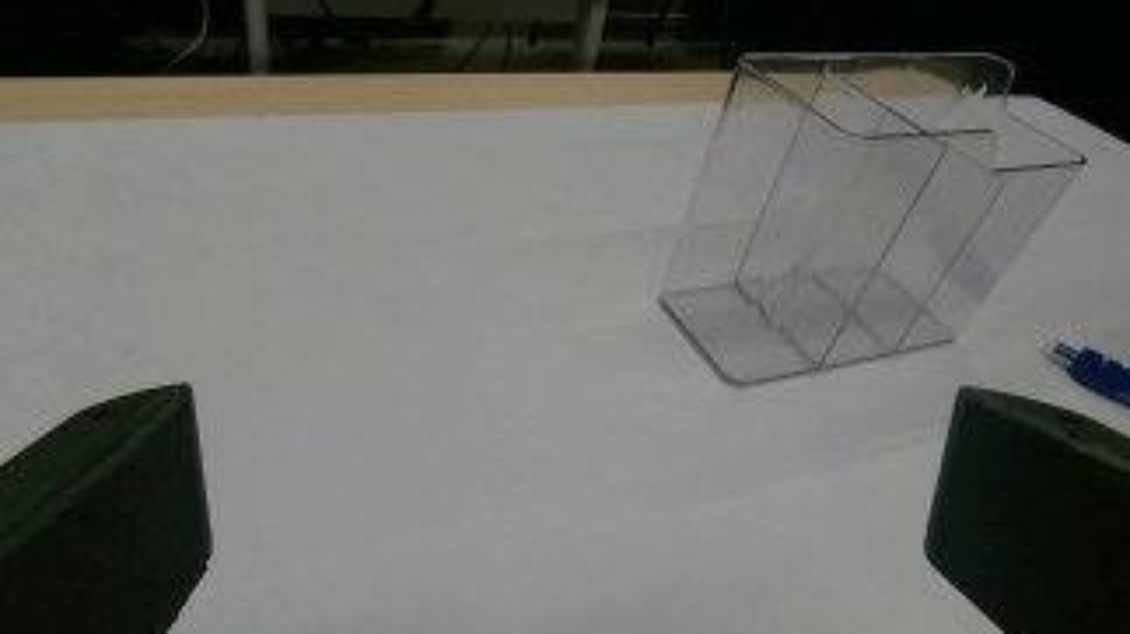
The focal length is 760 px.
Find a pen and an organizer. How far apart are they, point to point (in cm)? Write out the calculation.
Pen: at (1096, 373), depth: about 32.1 cm
Organizer: at (876, 194), depth: about 23.7 cm
Offset in the image plane: about 14.4 cm
Depth offset = 32.1 - 23.7 = 8.4 cm
Straight-line distance = sqrt(offset in the image plane^2 + depth offset^2) = sqrt(14.4^2 + 8.4^2) = 16.7 cm
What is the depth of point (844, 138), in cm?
21.9
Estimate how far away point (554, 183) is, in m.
0.38
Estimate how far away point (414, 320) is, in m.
0.29
